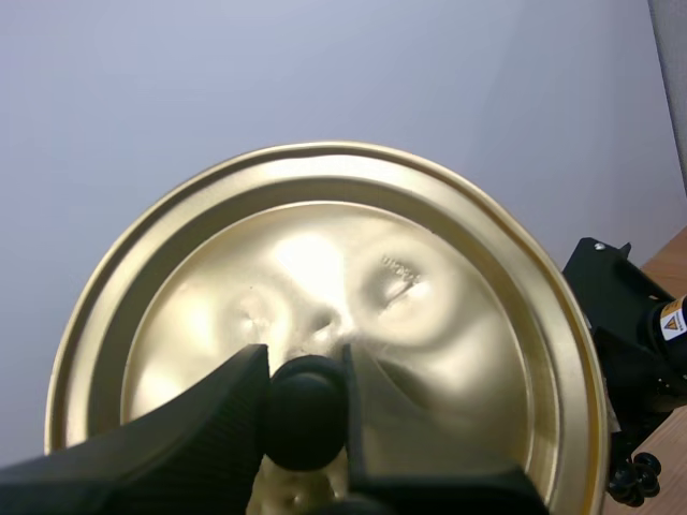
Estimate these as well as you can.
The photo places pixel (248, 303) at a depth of 5.6 inches.
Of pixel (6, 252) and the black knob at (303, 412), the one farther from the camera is pixel (6, 252).
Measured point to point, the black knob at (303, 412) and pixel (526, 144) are 20.9 inches apart.
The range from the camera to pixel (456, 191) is 5.4 inches.
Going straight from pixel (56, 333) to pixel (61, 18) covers 10.4 inches.
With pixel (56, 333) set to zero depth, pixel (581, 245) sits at -3.0 inches.
